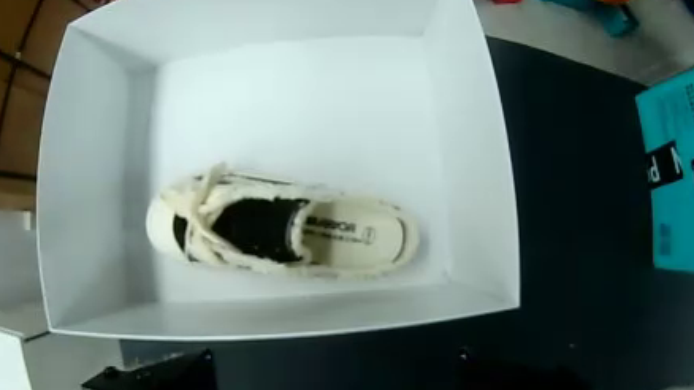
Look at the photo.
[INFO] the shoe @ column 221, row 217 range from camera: 28.6 cm
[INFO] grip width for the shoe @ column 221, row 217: 7.2 cm
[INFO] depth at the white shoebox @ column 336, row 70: 34.0 cm
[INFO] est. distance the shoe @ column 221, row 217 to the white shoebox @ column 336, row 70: 20.5 cm
